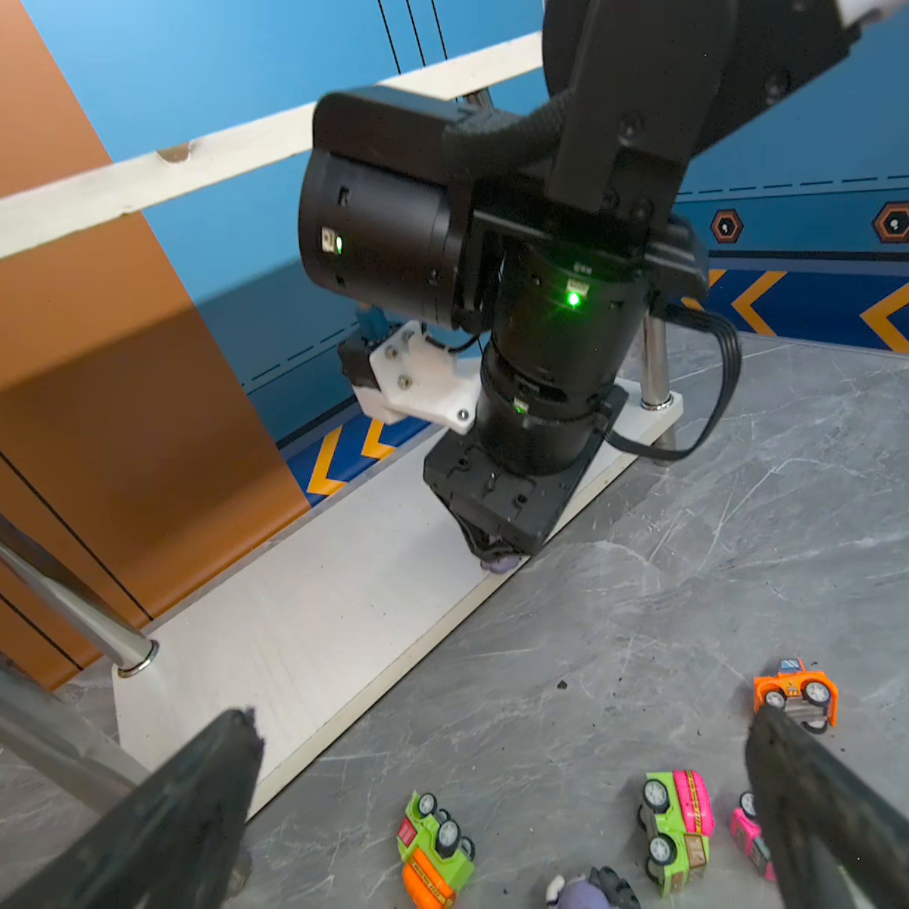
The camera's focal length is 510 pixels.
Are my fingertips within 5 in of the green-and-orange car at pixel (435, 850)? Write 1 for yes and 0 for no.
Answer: 0
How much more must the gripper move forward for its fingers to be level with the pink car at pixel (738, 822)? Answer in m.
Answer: 0.086 m.
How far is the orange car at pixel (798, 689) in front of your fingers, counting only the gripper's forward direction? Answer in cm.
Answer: 14.0 cm.
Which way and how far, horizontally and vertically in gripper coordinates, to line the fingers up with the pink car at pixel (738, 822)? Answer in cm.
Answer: Right 12.1 cm; down 18.4 cm.
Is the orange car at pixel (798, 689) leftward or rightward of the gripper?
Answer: Right.
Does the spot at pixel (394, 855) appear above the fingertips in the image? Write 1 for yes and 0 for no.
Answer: 0.
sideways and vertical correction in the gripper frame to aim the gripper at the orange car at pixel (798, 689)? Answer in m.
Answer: Right 0.175 m; down 0.162 m.
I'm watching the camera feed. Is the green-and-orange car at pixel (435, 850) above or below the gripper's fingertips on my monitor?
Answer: Below.
